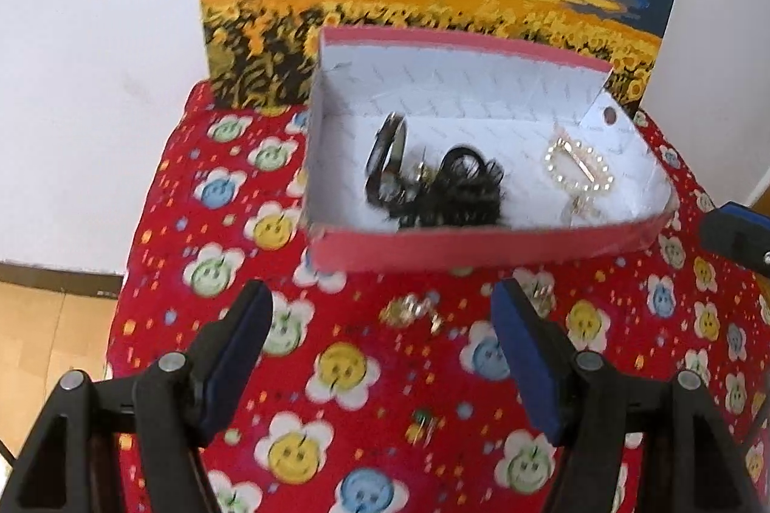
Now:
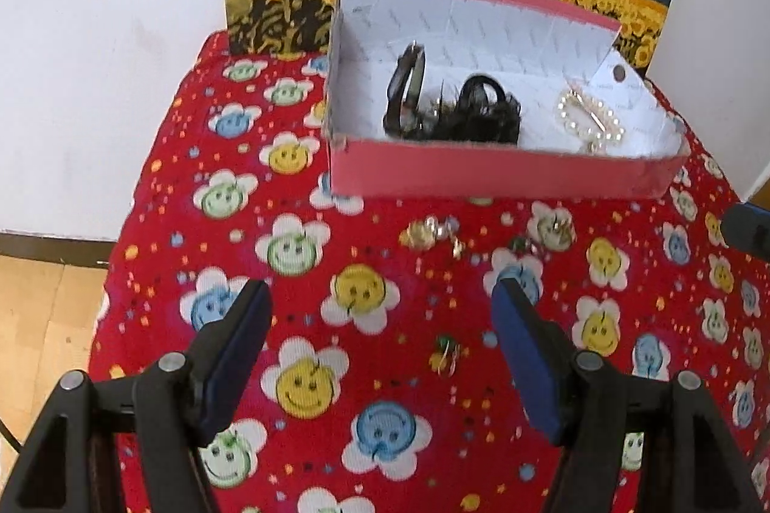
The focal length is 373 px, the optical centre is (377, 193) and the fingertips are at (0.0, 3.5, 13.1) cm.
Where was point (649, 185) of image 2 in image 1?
[636, 238]
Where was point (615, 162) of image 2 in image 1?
[600, 229]
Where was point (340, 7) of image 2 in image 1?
[321, 65]
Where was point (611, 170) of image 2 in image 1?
[596, 236]
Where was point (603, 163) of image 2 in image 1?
[587, 232]
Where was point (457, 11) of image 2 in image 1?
[442, 63]
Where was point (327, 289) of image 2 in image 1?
[311, 367]
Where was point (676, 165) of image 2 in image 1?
[665, 218]
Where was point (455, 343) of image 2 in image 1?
[431, 416]
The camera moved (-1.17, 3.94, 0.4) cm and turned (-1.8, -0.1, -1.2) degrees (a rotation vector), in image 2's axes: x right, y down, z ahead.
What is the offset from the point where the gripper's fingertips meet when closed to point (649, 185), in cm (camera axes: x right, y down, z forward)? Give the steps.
In image 1: (636, 238)
Lens distortion: too large to triangulate
Estimated depth ≈ 22.9 cm
Right of the camera ≈ 20.7 cm
Down from the camera ≈ -0.6 cm
From the fingertips = (right, down, depth) − fingertips = (20.7, -0.6, 22.9) − (0.0, 3.5, 13.1) = (20.7, -4.1, 9.8) cm
Between the fingers? no
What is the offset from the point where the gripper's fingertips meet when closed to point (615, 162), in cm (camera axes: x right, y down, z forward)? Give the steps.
In image 1: (600, 229)
Lens distortion: too large to triangulate
Estimated depth ≈ 20.4 cm
Right of the camera ≈ 15.3 cm
Down from the camera ≈ -2.0 cm
From the fingertips = (right, down, depth) − fingertips = (15.3, -2.0, 20.4) − (0.0, 3.5, 13.1) = (15.3, -5.5, 7.3) cm
Between the fingers? no
